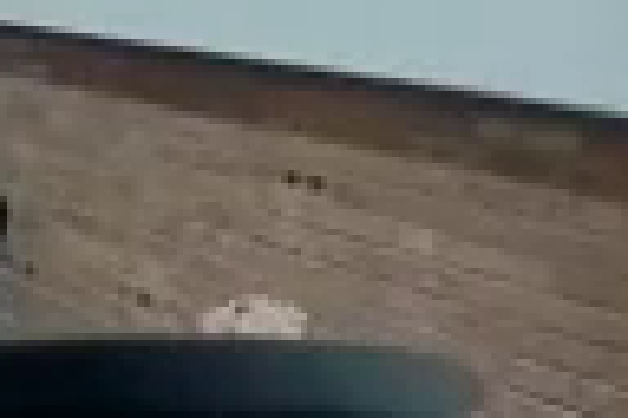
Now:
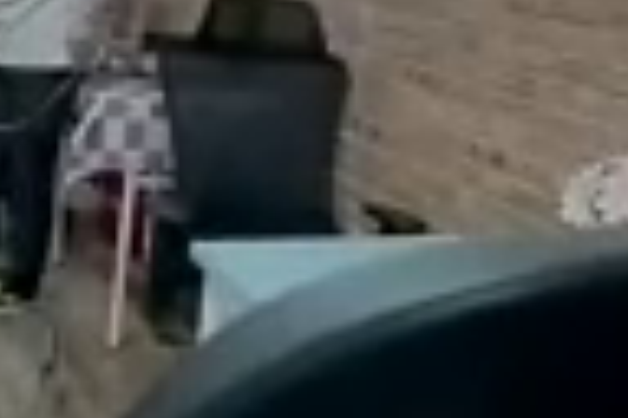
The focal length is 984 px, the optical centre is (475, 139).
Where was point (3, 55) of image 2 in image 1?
out of view
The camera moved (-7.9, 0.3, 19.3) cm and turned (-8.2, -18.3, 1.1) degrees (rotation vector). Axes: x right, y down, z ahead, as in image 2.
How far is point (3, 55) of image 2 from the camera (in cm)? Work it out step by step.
Same point in image 1: out of view, so can't triangulate
Depth by eye: about 282.6 cm
